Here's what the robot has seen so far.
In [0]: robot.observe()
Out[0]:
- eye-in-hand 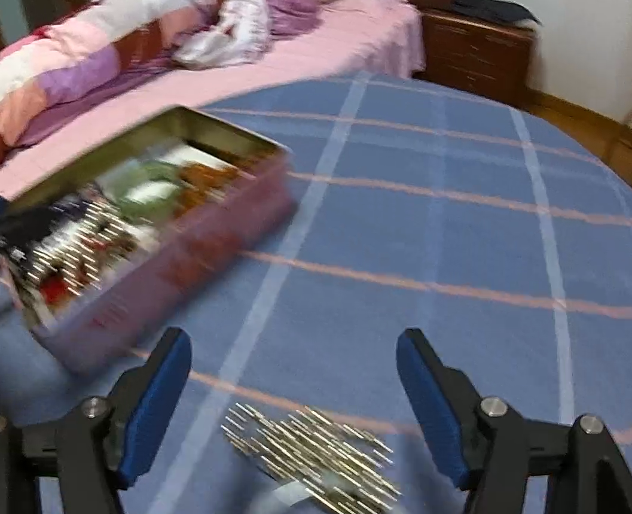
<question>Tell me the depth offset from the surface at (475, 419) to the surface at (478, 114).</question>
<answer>~26.3 cm</answer>
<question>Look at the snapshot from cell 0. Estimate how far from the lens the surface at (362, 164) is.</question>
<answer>~29.2 cm</answer>
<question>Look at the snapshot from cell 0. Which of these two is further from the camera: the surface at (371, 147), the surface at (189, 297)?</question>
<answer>the surface at (371, 147)</answer>
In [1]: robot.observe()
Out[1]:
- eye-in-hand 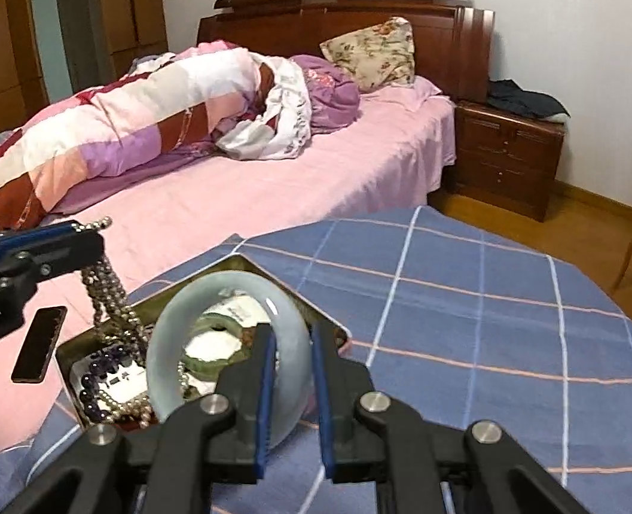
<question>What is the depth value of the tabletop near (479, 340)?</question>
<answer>~30.3 cm</answer>
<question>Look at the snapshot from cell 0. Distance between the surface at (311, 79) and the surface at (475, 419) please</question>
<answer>~40.8 cm</answer>
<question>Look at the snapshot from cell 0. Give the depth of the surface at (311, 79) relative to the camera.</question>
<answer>~39.7 cm</answer>
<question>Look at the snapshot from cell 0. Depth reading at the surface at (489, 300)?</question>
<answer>~20.2 cm</answer>
